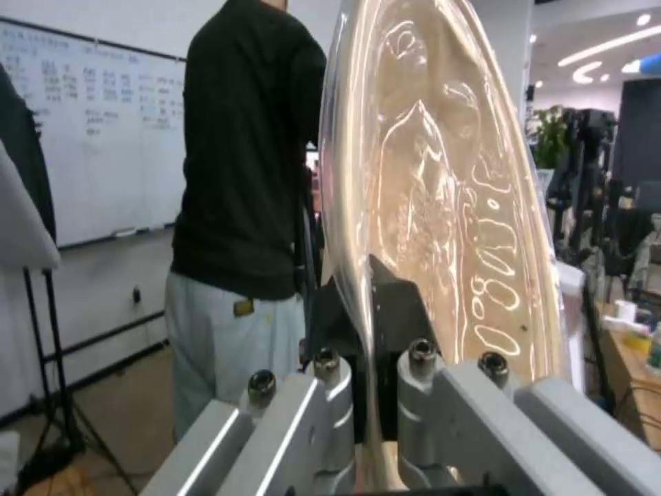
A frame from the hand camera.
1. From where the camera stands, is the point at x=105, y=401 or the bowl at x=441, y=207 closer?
The bowl at x=441, y=207.
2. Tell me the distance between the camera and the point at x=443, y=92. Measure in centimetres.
Approx. 18.8cm.
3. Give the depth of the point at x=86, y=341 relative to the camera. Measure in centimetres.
Approx. 232.4cm.
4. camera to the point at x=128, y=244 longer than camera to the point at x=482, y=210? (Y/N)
Y.
